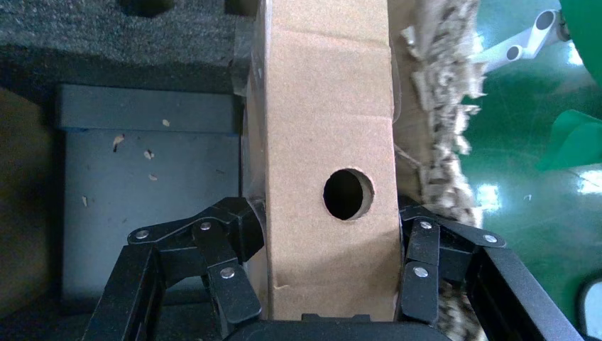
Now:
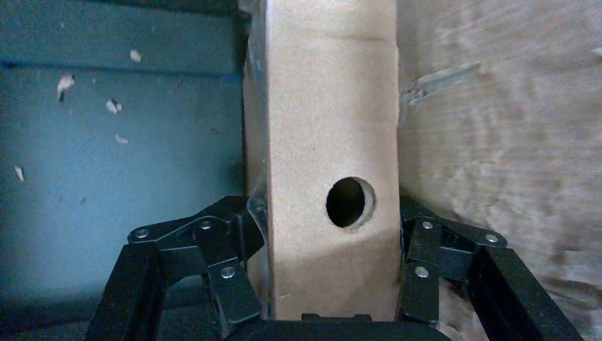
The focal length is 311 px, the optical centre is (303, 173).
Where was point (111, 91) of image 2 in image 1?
[147, 144]
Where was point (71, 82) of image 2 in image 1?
[122, 139]
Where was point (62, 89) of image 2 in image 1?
[115, 144]
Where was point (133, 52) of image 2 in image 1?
[164, 120]
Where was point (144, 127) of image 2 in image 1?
[169, 169]
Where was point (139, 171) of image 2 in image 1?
[164, 200]
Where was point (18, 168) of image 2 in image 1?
[83, 197]
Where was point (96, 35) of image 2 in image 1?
[141, 109]
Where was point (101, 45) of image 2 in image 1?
[143, 115]
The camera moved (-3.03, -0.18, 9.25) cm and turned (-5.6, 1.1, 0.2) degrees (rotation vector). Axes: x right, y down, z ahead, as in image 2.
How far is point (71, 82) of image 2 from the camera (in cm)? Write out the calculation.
Match in image 1: (122, 139)
Lens distortion: small
Without the rotation = (122, 139) rotated by (5.6, -1.1, -0.2) degrees = (111, 108)
Parallax in x = 111 - 71 = 40 px
Pixels from centre = 111 - 303 = -192 px
Depth = (focal length · move right - pixels from centre · move ahead) / parallax = (311 · (-3.03) - (-192) · 9.25) / 40 = (-942.33 - (-1776)) / 40 = 833.67 / 40 = 20.8 cm
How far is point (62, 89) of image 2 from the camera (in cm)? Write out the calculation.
Match in image 1: (115, 144)
Lens distortion: small
Without the rotation = (115, 144) rotated by (5.6, -1.1, -0.2) degrees = (104, 113)
Parallax in x = 104 - 62 = 42 px
Pixels from centre = 104 - 303 = -199 px
Depth = (focal length · move right - pixels from centre · move ahead) / parallax = (311 · (-3.03) - (-199) · 9.25) / 42 = (-942.33 - (-1840.75)) / 42 = 898.42 / 42 = 21.4 cm
